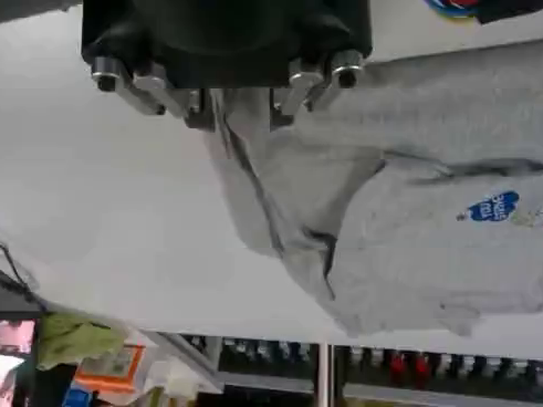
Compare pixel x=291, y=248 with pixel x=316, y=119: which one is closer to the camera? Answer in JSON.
{"value": "pixel x=316, y=119"}
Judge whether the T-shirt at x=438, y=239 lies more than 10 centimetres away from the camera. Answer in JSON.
{"value": true}
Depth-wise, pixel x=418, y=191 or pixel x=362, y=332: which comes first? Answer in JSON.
{"value": "pixel x=418, y=191"}
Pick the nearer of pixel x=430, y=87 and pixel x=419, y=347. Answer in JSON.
{"value": "pixel x=430, y=87"}
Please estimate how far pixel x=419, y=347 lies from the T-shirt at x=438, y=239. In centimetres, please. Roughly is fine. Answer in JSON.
{"value_cm": 32}
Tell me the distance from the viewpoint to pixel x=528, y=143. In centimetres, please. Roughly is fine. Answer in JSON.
{"value_cm": 25}
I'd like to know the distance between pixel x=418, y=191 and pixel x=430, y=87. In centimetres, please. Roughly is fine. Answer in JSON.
{"value_cm": 10}
